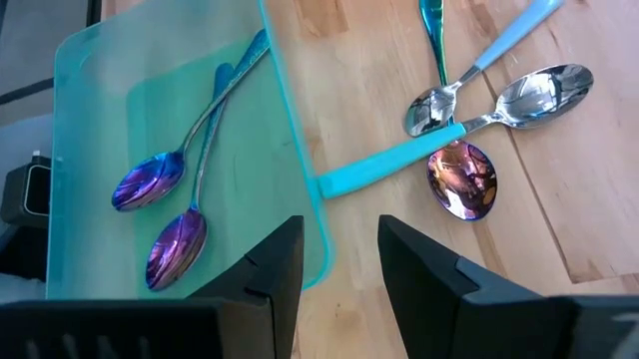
If a printer prints this photo starting from its top edge, which of the silver spoon at (549,91) or the teal handle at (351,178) gets printed first?
The silver spoon.

Tapping the teal handle on its left side as the camera sees it: will that move the teal handle away from the silver spoon at (549,91)?
No.

If the robot collected items in top-down order as shown in the photo, which of the silver spoon at (549,91) or the teal handle would be collected earlier?
The silver spoon.

Reading the image from left to right, which do you come to first, the teal handle or the silver spoon at (549,91)?
The teal handle.

Would a gripper starting at the right edge of the image have more or less risk of hitting the iridescent purple spoon at (154,178) than one at the left edge?
Less.

